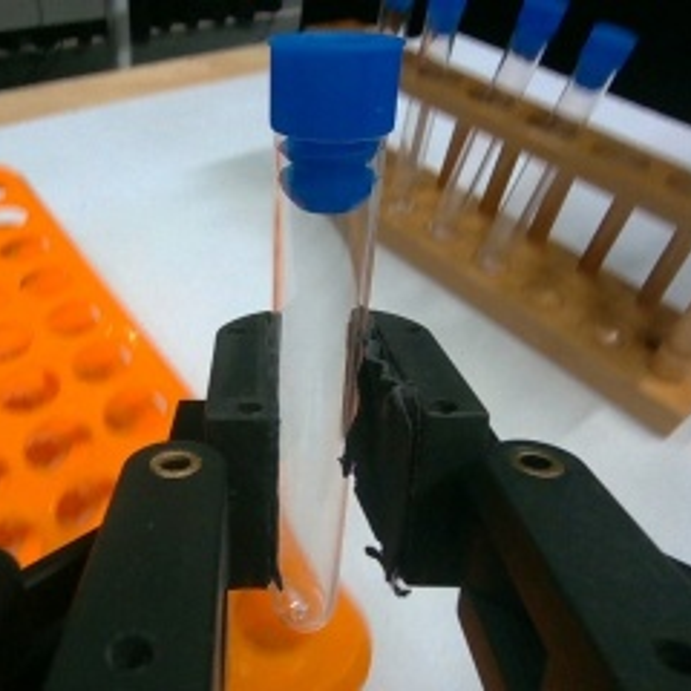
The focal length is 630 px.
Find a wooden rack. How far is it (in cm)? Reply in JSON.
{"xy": [652, 352], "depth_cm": 26.6}
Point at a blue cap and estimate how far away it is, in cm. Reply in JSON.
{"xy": [611, 41], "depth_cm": 23.0}
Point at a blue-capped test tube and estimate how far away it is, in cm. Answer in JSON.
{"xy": [332, 67], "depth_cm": 6.0}
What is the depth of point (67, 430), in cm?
16.9
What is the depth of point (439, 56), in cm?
28.6
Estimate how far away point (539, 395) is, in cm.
26.2
